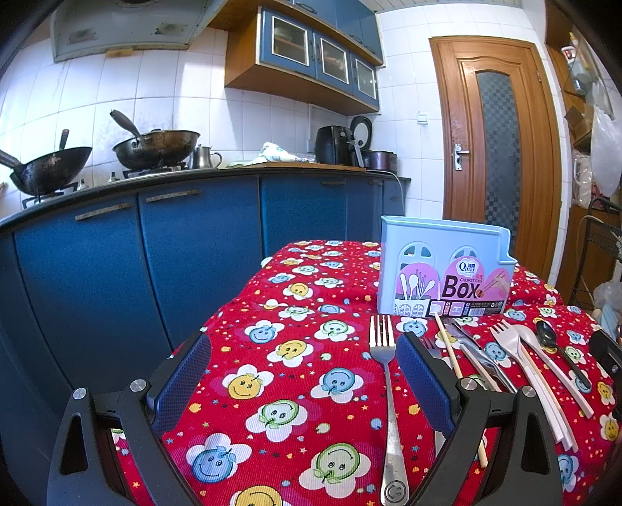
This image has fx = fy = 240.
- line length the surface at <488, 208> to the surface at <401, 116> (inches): 35.0
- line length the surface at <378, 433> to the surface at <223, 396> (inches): 4.6
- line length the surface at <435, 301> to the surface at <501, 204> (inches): 57.3
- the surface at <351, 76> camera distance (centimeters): 118.0
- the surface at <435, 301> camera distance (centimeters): 25.0
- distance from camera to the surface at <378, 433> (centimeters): 12.5
